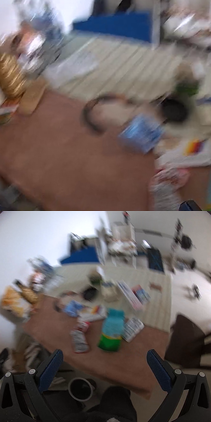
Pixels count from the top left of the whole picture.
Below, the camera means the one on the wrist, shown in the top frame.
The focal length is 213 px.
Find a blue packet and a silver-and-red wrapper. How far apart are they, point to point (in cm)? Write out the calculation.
Blue packet: pixel (140, 132), depth: about 53.6 cm
Silver-and-red wrapper: pixel (163, 202), depth: about 41.7 cm
Offset in the image plane: about 15.2 cm
Depth offset = 53.6 - 41.7 = 11.9 cm
Straight-line distance = sqrt(offset in the image plane^2 + depth offset^2) = sqrt(15.2^2 + 11.9^2) = 19.3 cm
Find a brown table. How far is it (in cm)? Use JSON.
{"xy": [60, 160], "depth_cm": 53.6}
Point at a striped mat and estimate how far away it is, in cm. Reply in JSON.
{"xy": [122, 66], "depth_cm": 73.3}
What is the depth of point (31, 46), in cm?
77.4
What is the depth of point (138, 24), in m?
1.035
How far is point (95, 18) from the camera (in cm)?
103.5
